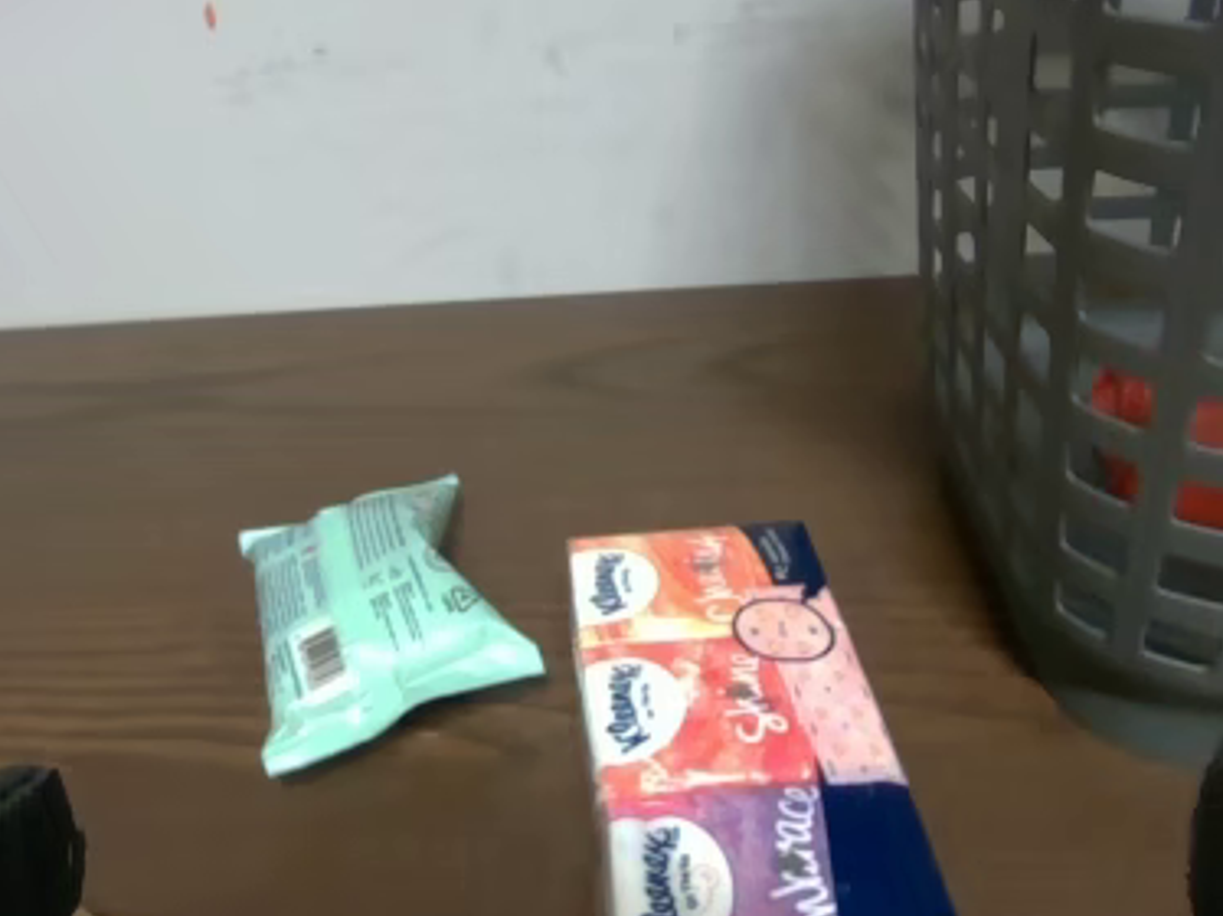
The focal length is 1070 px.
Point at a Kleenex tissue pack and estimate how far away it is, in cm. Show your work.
Location: (750, 783)
Opposite edges: (598, 810), (903, 777)
Size in the image = sqrt((903 - 598)^2 + (810 - 777)^2) = 307 px
Actual size ≈ 7.0 cm
Depth = focal length * actual size / size in the image = 1070 * 7.0 / 307 = 24.4 cm
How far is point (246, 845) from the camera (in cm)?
30.3
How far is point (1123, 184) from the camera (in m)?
0.249
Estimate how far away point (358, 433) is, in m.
0.503
